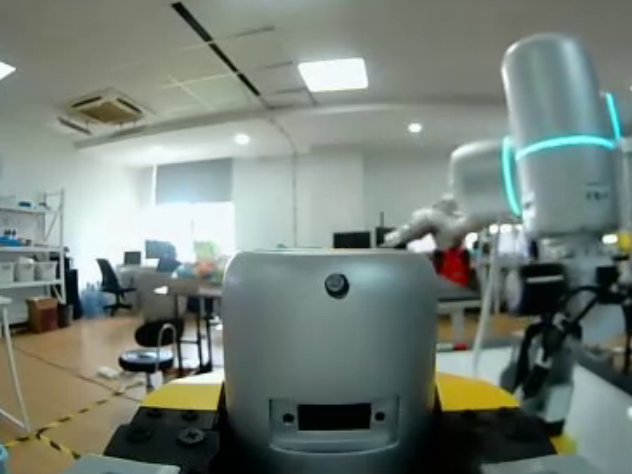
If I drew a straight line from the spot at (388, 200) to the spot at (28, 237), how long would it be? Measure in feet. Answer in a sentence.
Measured in 3D, the distance from the spot at (388, 200) to the spot at (28, 237) is 16.0 feet.

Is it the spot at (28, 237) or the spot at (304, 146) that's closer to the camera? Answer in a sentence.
Of the spot at (28, 237) and the spot at (304, 146), nearest the camera position is the spot at (28, 237).

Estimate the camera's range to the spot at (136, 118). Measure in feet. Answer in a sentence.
From the lens, the spot at (136, 118) is about 13.2 feet away.

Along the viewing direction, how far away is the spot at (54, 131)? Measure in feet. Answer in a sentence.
The camera sees the spot at (54, 131) at a depth of 13.1 feet.

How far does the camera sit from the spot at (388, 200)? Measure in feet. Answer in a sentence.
The spot at (388, 200) has a depth from the camera of 16.1 feet.

